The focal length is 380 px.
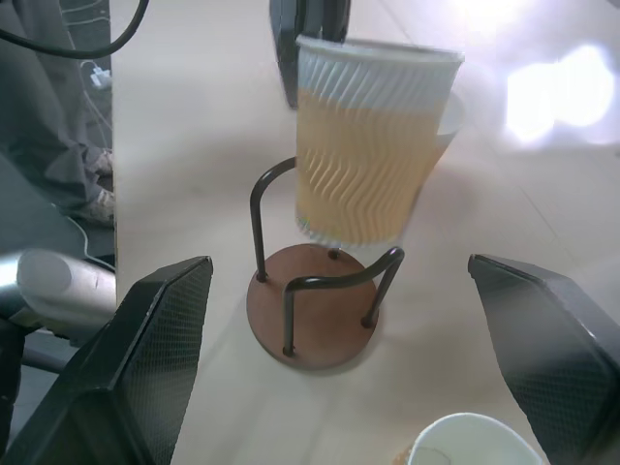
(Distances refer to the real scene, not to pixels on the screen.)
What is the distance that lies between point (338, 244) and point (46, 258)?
0.391 m

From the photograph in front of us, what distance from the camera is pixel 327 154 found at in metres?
0.163

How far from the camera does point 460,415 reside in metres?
0.185

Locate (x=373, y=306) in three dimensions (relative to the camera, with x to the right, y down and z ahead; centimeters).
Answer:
(4.8, 5.3, 27.2)

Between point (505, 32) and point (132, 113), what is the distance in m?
0.521

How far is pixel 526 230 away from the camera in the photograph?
0.358 m

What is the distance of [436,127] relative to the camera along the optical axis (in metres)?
0.157

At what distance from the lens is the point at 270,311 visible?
29.2 centimetres

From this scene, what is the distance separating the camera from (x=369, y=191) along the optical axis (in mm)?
168

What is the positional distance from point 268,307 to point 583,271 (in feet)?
0.920

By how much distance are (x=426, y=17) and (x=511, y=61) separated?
0.139m

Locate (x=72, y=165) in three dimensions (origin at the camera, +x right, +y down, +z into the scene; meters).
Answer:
(-0.634, -0.182, 1.031)

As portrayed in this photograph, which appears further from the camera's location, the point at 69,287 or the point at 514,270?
the point at 69,287

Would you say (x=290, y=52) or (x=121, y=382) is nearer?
(x=121, y=382)

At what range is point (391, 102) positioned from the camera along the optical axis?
0.142 metres

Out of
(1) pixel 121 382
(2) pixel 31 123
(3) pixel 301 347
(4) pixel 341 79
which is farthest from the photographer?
(2) pixel 31 123

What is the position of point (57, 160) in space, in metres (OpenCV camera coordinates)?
(-0.651, -0.189, 0.996)

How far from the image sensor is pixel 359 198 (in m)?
0.171

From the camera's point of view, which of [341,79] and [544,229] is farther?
[544,229]

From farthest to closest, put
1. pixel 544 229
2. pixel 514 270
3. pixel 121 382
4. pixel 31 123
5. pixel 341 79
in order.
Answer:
pixel 31 123 > pixel 544 229 > pixel 341 79 > pixel 514 270 > pixel 121 382

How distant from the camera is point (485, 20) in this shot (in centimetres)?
56.2

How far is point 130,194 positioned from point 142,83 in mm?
160

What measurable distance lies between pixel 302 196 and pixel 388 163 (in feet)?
0.154
